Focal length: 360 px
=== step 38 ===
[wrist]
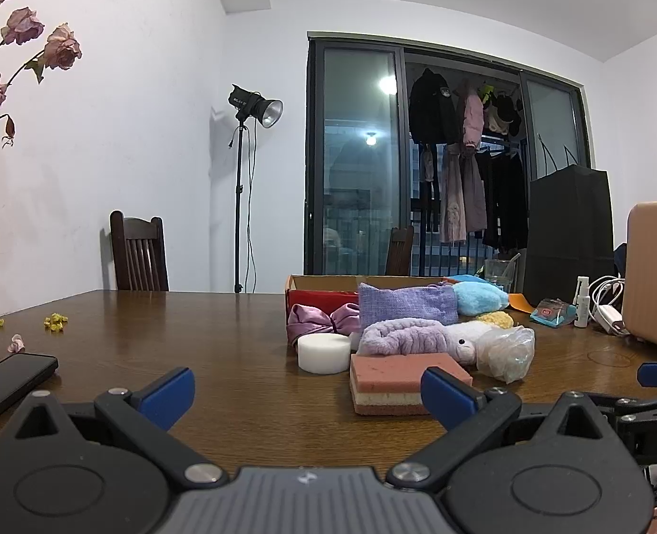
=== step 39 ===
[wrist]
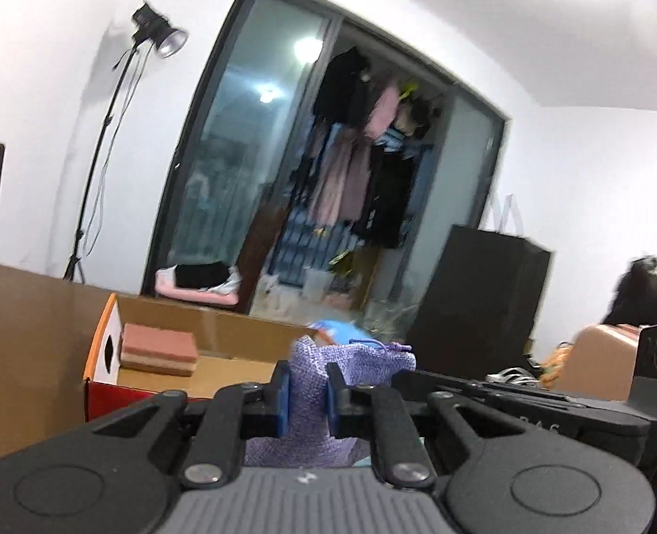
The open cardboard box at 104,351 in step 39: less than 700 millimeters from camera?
Yes

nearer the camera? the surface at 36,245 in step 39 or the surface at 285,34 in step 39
The surface at 36,245 in step 39.

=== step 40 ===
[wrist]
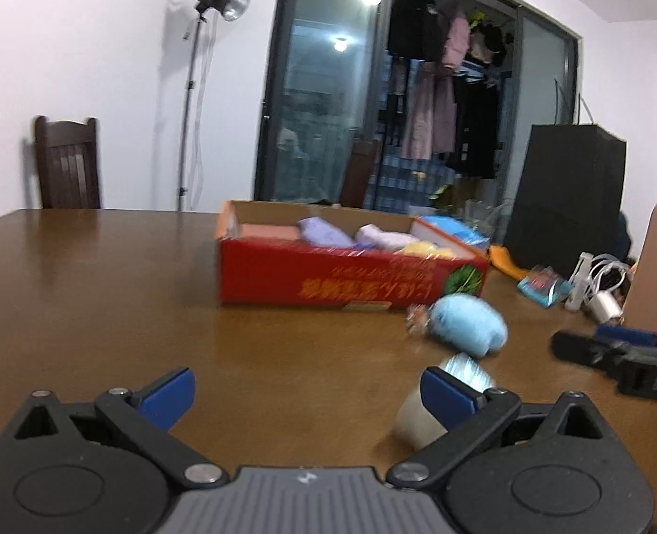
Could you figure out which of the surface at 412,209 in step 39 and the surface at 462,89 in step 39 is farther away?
The surface at 412,209 in step 39, I'd say.

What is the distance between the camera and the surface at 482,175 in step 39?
About 2696 millimeters from the camera.

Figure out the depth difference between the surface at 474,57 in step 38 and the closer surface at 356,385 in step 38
The surface at 474,57 in step 38 is 1909 millimeters farther back.

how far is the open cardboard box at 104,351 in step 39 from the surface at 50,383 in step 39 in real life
It comes to 81 millimeters.

